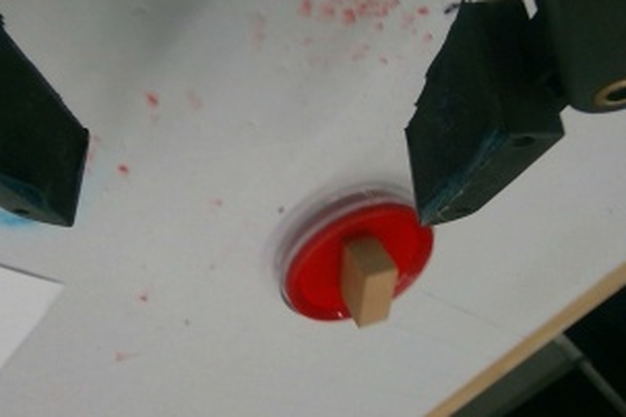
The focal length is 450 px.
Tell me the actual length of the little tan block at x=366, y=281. 0.039 m.
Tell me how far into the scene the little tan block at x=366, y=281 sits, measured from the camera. 0.178 m.
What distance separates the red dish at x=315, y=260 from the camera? 0.198 m.
